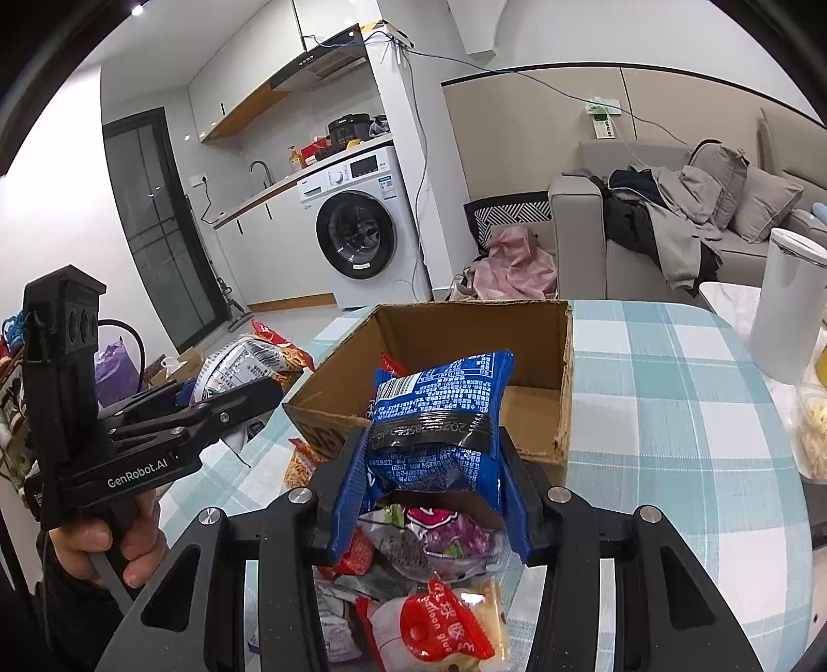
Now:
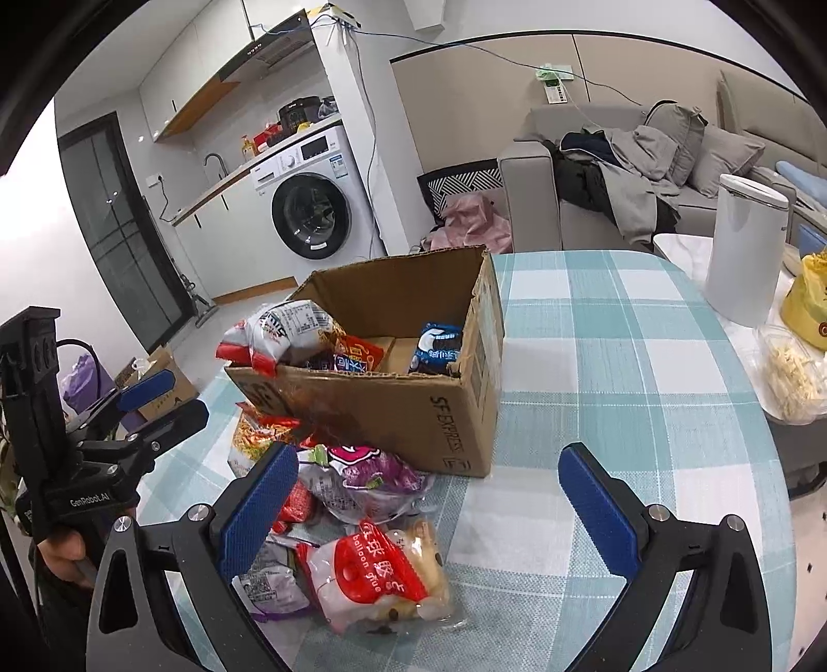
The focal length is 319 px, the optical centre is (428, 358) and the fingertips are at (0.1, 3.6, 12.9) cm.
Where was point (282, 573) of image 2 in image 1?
[337, 624]
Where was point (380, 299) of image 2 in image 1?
[448, 343]
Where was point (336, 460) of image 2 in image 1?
[414, 523]
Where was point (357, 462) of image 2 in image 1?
[437, 526]
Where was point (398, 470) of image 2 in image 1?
[471, 531]
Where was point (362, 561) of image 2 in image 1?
[433, 622]
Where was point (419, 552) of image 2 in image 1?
[485, 611]
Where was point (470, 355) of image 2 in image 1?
[568, 429]
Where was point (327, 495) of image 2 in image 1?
[396, 553]
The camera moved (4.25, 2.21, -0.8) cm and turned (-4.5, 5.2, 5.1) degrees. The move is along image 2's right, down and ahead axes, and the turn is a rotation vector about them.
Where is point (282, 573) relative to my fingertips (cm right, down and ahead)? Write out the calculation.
Same point in image 1: (337, 624)
Lens distortion: too large to triangulate
Depth ≈ 16.5 cm
Right of the camera ≈ -10.0 cm
Down from the camera ≈ 14.8 cm
Offset = (right, down, depth) − fingertips = (-10.0, 14.8, 16.5) − (0.1, 3.6, 12.9) = (-10.1, 11.2, 3.6) cm
Between the fingers? no
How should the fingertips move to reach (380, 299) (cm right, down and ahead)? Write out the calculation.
Same point in image 1: (448, 343)
Lens distortion: small
Without the rotation = (448, 343) rotated by (4.5, -5.2, -5.1) degrees = (417, 317)
Shift in x = 417 − 380 = 37 px
Pixels from centre = 417 − 428 = -11 px
Depth = (focal length × move right − pixels from centre × move ahead) / shift = (319 × 4.25 − (-11) × (-0.8)) / 37 = (1355.75 − 8.8) / 37 = 1346.95 / 37 = 36.4 cm
Right of the camera ≈ -5.6 cm
Down from the camera ≈ -6.9 cm
Offset = (right, down, depth) − fingertips = (-5.6, -6.9, 36.4) − (0.1, 3.6, 12.9) = (-5.7, -10.5, 23.5) cm
Between the fingers? no
